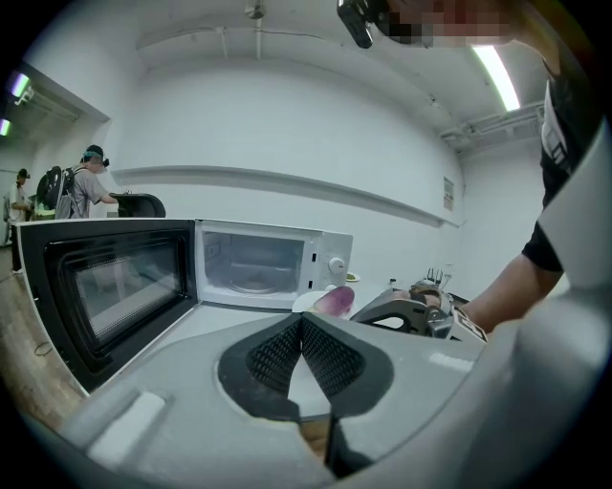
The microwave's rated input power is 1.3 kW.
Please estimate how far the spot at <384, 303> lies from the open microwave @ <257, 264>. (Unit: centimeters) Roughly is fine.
57 cm.
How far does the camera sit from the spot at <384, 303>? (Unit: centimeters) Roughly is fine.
19 cm.
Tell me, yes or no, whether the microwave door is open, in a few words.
Yes, it's open.
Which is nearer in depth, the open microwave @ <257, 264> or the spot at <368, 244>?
The open microwave @ <257, 264>.
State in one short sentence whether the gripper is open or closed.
The gripper is closed, with its fingertips touching.
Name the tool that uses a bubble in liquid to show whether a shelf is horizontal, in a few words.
A spirit level
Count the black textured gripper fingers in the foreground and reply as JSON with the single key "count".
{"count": 2}
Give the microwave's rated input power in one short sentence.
The microwave's rated input power is 1.3 kW.
